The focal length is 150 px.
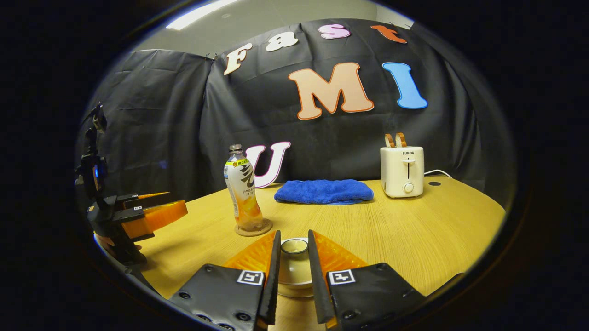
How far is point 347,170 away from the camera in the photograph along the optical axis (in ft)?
2.17

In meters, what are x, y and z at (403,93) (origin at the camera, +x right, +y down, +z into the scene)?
(0.511, -0.407, 0.473)

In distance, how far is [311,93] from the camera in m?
0.65

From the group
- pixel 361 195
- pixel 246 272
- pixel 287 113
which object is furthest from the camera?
pixel 287 113

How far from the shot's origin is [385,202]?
375 mm

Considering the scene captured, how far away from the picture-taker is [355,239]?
0.24 metres

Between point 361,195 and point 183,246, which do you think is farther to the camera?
point 361,195

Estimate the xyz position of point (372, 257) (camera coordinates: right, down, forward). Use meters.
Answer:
(0.121, 0.159, 0.172)

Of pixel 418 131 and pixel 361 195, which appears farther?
pixel 418 131

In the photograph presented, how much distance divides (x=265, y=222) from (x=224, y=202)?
30.1 centimetres

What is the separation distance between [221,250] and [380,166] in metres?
0.68

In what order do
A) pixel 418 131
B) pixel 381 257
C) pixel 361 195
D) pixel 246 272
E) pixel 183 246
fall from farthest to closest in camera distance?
1. pixel 418 131
2. pixel 361 195
3. pixel 183 246
4. pixel 381 257
5. pixel 246 272

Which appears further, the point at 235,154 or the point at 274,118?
the point at 274,118

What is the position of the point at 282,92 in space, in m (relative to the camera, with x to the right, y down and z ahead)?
(-0.073, -0.476, 0.704)

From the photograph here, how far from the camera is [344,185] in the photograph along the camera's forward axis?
482 millimetres

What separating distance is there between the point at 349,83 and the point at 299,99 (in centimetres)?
26.8

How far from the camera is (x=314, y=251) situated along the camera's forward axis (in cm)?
10.4

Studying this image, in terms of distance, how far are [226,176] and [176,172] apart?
77.2 centimetres

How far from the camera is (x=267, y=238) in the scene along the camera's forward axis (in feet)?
0.43

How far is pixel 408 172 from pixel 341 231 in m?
0.27

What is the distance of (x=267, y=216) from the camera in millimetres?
404

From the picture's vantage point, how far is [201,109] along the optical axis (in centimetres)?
92.0

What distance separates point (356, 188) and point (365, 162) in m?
0.25
